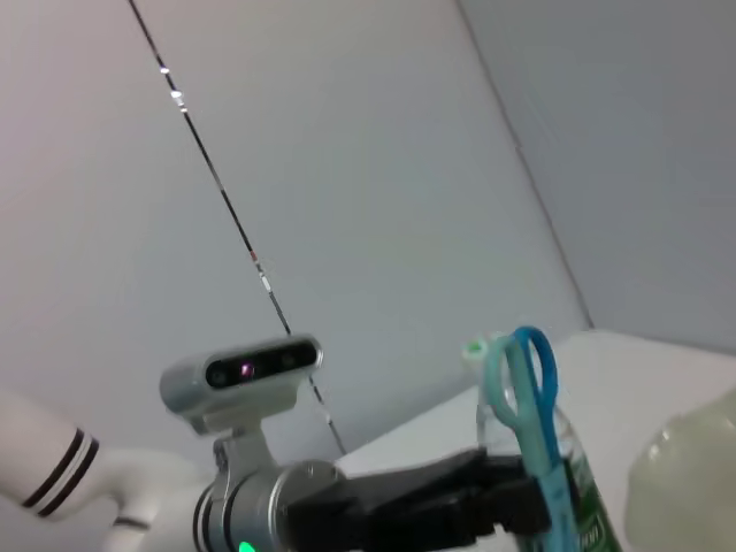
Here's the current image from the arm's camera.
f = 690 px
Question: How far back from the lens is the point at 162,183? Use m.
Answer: ~0.782 meters.

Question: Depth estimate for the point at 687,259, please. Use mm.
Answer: ~678 millimeters.

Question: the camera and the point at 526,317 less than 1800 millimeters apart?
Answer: Yes.

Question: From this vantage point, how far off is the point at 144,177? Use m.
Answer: ~0.776 meters.

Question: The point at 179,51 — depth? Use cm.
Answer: ~77.9 centimeters.

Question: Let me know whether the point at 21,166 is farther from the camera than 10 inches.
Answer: Yes.

